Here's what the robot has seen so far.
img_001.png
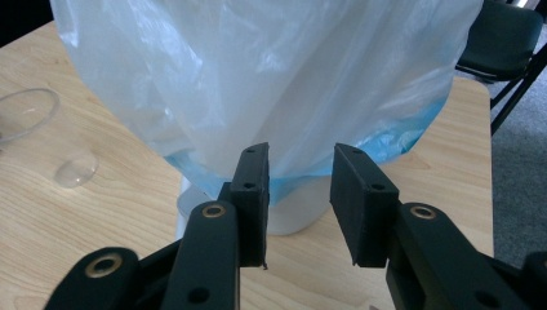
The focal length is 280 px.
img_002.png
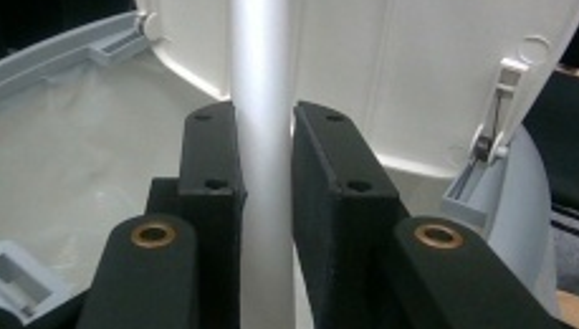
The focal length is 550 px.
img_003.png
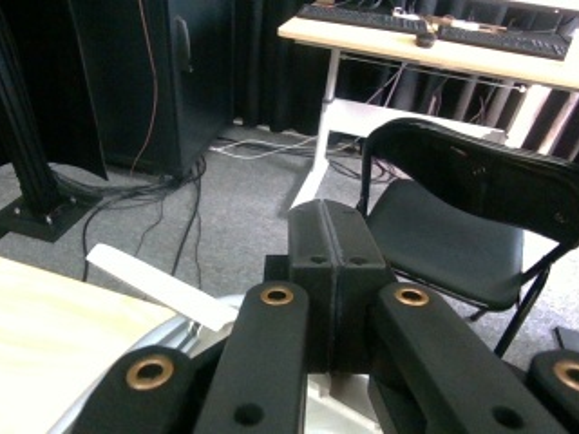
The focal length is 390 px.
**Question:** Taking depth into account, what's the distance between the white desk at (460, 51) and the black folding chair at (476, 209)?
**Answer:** 0.666 m

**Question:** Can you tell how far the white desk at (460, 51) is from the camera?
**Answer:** 1.162 m

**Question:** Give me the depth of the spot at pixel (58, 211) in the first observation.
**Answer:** 0.298 m

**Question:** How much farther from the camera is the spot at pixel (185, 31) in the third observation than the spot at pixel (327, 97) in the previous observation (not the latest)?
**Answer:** 1.154 m

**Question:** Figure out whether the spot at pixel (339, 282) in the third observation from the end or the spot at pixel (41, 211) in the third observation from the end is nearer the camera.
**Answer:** the spot at pixel (339, 282) in the third observation from the end

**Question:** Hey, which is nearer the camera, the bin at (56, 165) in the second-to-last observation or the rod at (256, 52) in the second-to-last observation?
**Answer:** the rod

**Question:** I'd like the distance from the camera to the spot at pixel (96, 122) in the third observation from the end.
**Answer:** 0.382 m

